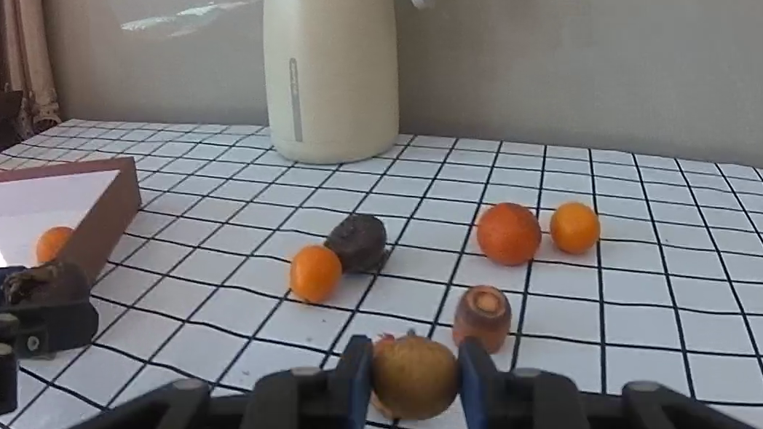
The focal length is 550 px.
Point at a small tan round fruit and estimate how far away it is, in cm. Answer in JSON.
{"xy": [416, 376], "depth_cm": 12.7}
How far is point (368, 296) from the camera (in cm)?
32.7
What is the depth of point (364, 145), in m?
0.520
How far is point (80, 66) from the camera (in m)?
0.723
